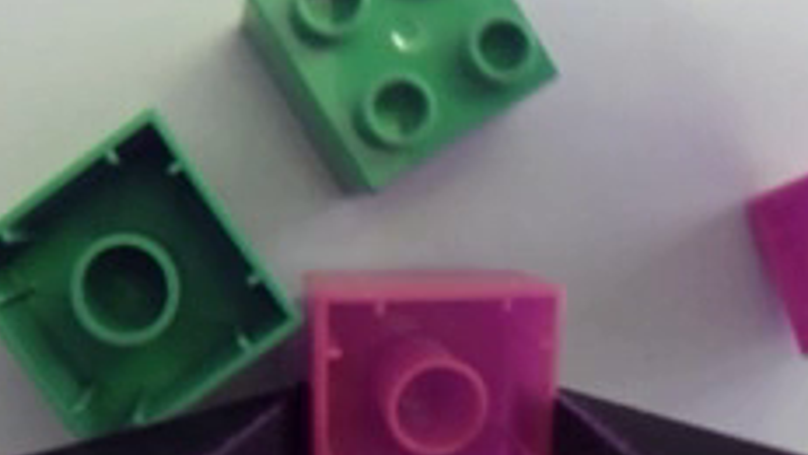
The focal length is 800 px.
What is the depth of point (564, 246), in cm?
12.6
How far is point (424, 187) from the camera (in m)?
0.120
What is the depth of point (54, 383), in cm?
8.2
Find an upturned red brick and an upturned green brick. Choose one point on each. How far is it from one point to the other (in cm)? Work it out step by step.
Upturned red brick: at (435, 369), depth ≈ 9.3 cm
Upturned green brick: at (127, 281), depth ≈ 9.1 cm
Gap across the image ≈ 3.8 cm
Depth gap = 9.3 - 9.1 = 0.2 cm
Total distance = sqrt(gap across the image^2 + depth gap^2) = sqrt(3.8^2 + 0.2^2) = 3.8 cm
